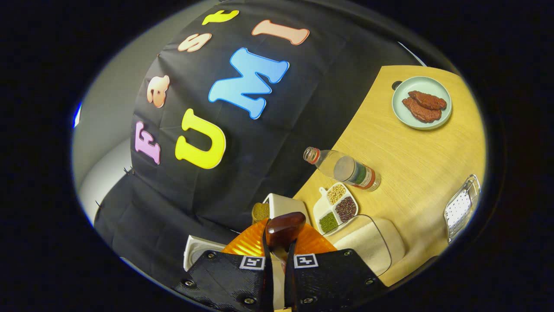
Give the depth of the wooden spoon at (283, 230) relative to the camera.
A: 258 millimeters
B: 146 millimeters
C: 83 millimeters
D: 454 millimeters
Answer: C
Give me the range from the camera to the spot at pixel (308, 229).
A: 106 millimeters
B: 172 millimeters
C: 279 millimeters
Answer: A
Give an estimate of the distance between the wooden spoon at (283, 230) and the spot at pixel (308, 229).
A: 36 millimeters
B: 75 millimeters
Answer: A
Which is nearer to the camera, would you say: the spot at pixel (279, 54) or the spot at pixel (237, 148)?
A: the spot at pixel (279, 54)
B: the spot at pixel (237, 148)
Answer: A
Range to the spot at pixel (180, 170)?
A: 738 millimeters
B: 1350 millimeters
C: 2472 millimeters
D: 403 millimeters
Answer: A
